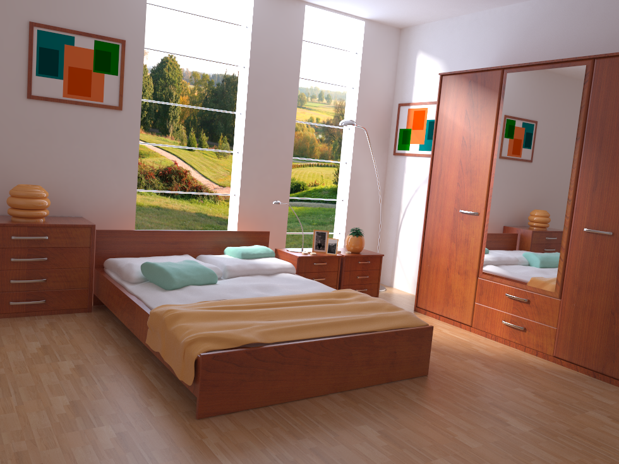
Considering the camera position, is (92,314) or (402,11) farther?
(402,11)

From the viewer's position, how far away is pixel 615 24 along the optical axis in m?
3.83

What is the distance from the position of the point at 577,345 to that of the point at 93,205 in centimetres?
353

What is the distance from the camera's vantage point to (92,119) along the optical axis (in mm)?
4141

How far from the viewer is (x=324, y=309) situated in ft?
10.6

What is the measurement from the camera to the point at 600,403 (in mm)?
3069

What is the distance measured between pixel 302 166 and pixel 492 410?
487 centimetres

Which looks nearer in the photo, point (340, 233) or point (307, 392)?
point (307, 392)

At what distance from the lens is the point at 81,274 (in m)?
3.87

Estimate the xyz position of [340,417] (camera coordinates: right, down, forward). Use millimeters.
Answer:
(146, 867, 2618)

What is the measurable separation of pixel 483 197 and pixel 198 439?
2.80 m

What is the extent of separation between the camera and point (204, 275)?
3696mm

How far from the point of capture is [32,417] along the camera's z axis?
2.37m

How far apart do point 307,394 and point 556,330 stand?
1881mm

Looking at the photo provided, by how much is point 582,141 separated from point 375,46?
2.53m

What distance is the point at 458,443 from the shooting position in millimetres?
2461

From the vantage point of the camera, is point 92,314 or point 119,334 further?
point 92,314

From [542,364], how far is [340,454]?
76.7 inches

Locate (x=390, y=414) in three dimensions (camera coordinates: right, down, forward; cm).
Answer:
(39, 88, 270)

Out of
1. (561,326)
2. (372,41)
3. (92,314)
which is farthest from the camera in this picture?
(372,41)

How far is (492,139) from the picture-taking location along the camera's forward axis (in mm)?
4113

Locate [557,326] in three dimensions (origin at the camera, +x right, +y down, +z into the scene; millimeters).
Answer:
(1639, 626, 3690)

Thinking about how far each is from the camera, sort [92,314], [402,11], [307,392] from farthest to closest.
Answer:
[402,11] → [92,314] → [307,392]
